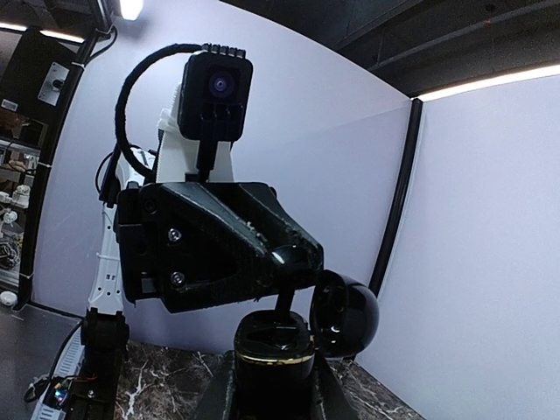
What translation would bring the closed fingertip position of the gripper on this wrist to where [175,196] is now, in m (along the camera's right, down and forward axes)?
(-0.045, -0.058, 0.040)

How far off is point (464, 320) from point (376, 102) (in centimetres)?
70.4

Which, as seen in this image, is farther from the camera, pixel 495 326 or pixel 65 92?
pixel 65 92

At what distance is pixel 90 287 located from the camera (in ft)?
2.139

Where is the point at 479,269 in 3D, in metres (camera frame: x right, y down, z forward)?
(0.518, 0.148, 0.616)

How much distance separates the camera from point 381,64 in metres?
2.748

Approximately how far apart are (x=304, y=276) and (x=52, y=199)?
735 millimetres

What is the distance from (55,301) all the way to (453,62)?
3599 millimetres

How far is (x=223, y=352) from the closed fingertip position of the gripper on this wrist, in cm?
77.1

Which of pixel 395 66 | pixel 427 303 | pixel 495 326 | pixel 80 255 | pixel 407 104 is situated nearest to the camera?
pixel 495 326

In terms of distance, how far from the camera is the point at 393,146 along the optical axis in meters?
0.942

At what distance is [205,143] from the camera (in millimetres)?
170

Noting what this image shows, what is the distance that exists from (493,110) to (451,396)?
0.772 meters

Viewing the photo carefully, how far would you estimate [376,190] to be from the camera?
0.933 m

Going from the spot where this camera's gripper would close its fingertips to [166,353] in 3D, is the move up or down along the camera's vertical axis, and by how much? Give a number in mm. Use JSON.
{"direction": "down", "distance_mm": 297}

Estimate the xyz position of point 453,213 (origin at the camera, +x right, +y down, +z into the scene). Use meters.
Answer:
(0.513, 0.010, 0.740)

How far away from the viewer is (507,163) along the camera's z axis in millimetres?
597

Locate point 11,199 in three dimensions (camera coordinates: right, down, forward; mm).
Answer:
(-976, -40, 830)

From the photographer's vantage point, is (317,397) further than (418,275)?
No

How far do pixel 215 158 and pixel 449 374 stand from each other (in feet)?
2.545

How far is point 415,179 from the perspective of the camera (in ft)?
3.020

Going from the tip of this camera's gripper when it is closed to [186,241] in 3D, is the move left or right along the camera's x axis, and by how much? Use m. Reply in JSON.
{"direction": "left", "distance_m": 0.042}

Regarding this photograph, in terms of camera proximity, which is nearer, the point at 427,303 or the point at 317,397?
the point at 317,397

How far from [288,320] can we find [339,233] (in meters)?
0.836

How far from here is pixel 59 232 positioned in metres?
0.611

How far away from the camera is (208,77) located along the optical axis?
0.147 metres

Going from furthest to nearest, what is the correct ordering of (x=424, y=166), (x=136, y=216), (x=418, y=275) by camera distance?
1. (x=424, y=166)
2. (x=418, y=275)
3. (x=136, y=216)
